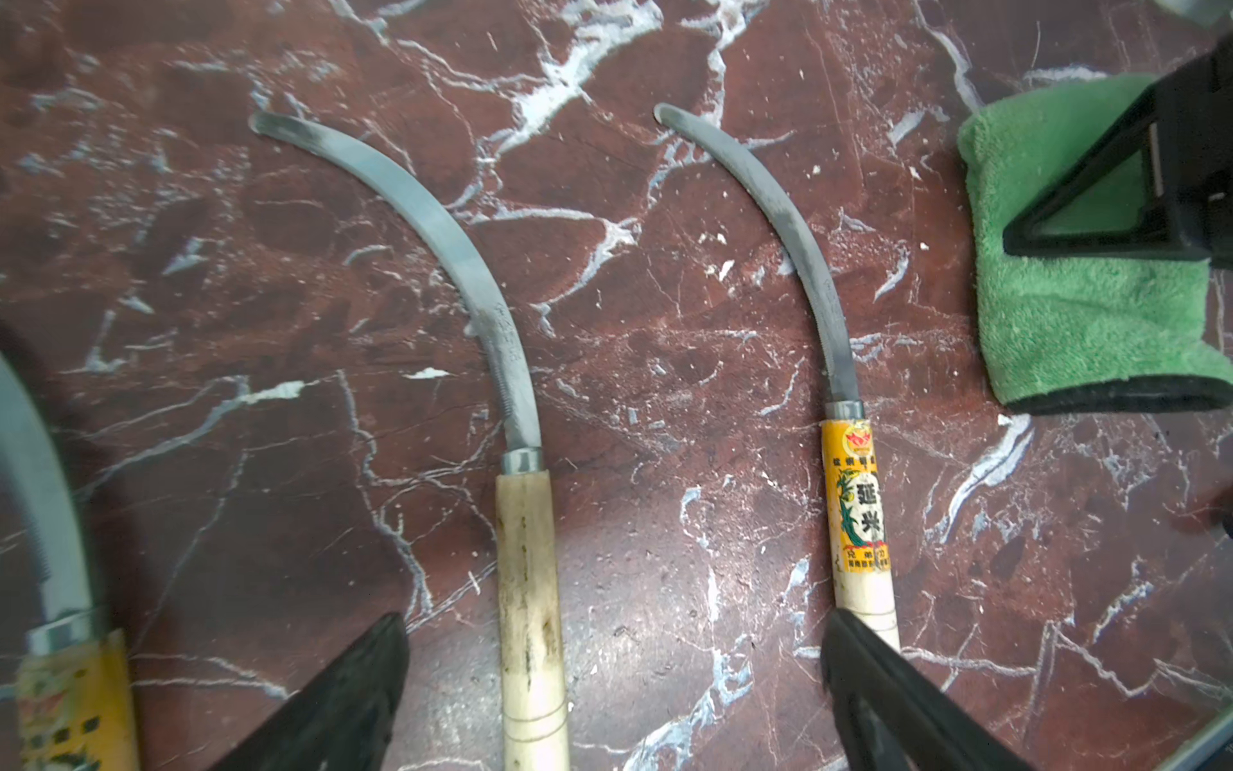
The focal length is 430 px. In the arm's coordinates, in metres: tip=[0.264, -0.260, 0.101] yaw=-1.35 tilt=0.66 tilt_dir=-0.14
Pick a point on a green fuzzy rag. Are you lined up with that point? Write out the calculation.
Green fuzzy rag: at (1089, 325)
Going straight down, the gripper lands at: (559, 545)
Error right in the image ≈ 0.251 m
Error up in the image ≈ 0.091 m
Image right, in the arm's axes = (cos(yaw), sin(yaw)) = (cos(-1.35), sin(-1.35)) = (0.219, -0.976)
Image up, in the arm's axes = (-sin(yaw), cos(yaw)) = (0.976, 0.219)
Move = error right × image right + error up × image up = 0.251 × (0.219, -0.976) + 0.091 × (0.976, 0.219) = (0.144, -0.225) m
Target = tip + move = (0.264, -0.260) + (0.144, -0.225) = (0.408, -0.485) m
Distance to move = √(0.144² + (-0.225)²) = 0.267 m
Lined up (within 0.02 m)? 0.267 ≥ 0.02, so no
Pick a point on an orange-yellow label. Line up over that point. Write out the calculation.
Orange-yellow label: at (854, 493)
Going straight down, the gripper lands at: (559, 545)
Error right in the image ≈ 0.128 m
Error up in the image ≈ 0.017 m
Image right, in the arm's axes = (cos(yaw), sin(yaw)) = (cos(-1.35), sin(-1.35)) = (0.219, -0.976)
Image up, in the arm's axes = (-sin(yaw), cos(yaw)) = (0.976, 0.219)
Move = error right × image right + error up × image up = 0.128 × (0.219, -0.976) + 0.017 × (0.976, 0.219) = (0.045, -0.121) m
Target = tip + move = (0.264, -0.260) + (0.045, -0.121) = (0.309, -0.381) m
Distance to move = √(0.045² + (-0.121)²) = 0.129 m
Lined up already (within 0.02 m)? 0.129 ≥ 0.02, so no
